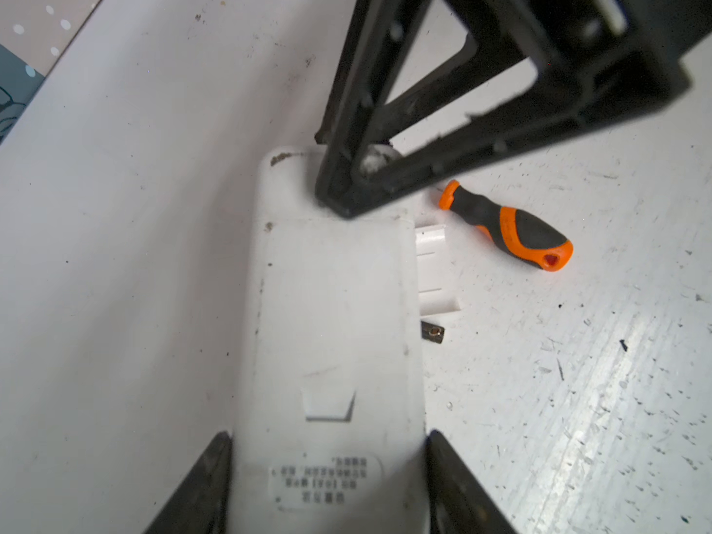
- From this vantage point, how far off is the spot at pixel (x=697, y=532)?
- 0.189 m.
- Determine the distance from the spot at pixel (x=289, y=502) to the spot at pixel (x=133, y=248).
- 0.246 m.
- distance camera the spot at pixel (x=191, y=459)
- 0.216 m.
